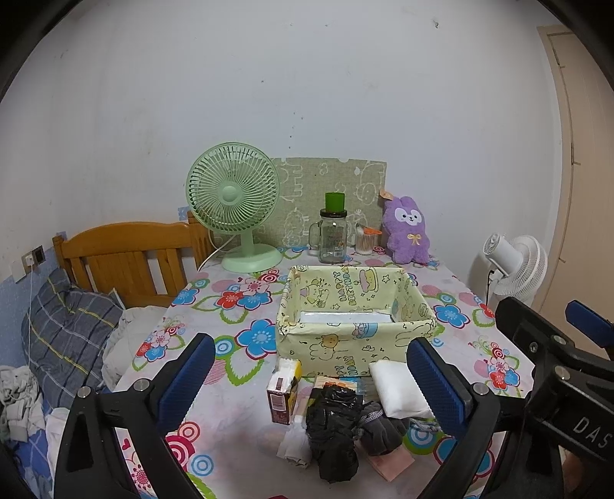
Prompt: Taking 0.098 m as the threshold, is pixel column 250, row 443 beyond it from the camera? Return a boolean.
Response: True

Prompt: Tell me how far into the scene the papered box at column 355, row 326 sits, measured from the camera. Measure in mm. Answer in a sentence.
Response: The depth of the papered box at column 355, row 326 is 251 mm.

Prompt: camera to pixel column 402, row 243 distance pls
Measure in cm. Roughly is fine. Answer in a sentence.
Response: The estimated depth of pixel column 402, row 243 from the camera is 63 cm.

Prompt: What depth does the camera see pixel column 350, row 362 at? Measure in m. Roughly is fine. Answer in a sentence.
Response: Pixel column 350, row 362 sits 0.28 m from the camera.

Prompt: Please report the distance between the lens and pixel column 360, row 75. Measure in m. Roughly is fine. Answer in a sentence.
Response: The range from the camera to pixel column 360, row 75 is 0.54 m.

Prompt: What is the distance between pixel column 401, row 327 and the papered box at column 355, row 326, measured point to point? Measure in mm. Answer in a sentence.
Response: From pixel column 401, row 327 to the papered box at column 355, row 326 it is 55 mm.

